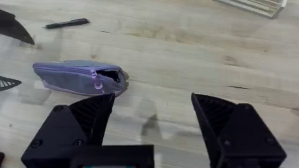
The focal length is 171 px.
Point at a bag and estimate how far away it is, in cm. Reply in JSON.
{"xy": [80, 77], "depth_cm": 38.4}
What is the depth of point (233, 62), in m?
0.465
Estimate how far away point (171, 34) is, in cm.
49.9
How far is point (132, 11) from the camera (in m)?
0.529
